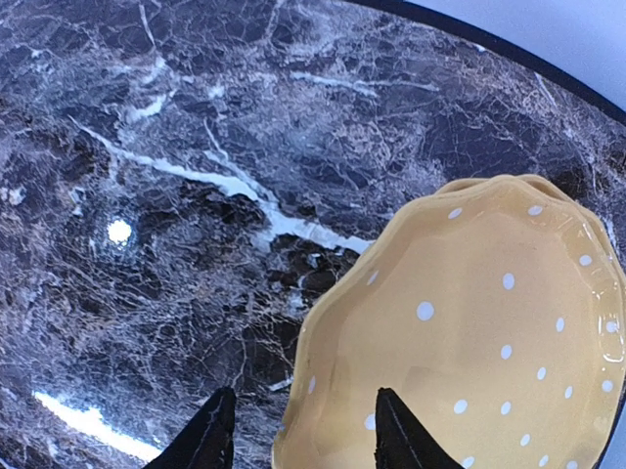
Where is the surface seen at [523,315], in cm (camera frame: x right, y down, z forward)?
(10.2, 3.7, 12.9)

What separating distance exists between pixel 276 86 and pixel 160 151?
0.228 ft

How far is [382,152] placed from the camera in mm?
162

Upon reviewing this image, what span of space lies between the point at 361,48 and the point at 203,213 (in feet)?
0.412

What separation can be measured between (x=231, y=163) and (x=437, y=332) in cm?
12.3

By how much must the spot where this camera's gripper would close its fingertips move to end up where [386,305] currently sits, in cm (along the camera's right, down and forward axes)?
(3.4, -2.3, 3.9)

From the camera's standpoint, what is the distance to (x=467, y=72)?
168 millimetres

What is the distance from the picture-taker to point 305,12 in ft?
0.557

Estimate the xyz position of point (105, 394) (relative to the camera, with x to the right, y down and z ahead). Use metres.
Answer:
(-0.109, 0.088, 0.148)

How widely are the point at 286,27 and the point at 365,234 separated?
126mm

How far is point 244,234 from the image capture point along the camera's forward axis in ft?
0.516

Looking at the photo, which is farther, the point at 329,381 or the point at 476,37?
the point at 476,37

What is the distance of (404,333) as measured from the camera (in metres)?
0.130

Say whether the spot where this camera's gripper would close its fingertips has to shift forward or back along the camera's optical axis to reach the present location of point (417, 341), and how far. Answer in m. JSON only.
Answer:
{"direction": "forward", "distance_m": 0.036}

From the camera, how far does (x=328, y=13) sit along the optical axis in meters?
0.170

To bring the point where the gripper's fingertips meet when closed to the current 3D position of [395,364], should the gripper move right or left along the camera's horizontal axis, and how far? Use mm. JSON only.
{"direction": "right", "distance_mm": 38}

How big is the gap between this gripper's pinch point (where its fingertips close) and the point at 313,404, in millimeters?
39

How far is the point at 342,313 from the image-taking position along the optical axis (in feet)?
0.433

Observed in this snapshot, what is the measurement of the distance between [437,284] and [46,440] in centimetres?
24.8

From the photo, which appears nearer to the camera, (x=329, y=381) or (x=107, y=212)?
(x=329, y=381)

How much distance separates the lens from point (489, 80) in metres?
0.169

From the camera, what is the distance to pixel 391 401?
0.267ft

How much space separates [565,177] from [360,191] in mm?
138

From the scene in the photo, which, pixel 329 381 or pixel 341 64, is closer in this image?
pixel 329 381

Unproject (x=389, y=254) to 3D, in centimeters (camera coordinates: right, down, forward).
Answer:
(3.4, 0.8, 13.0)
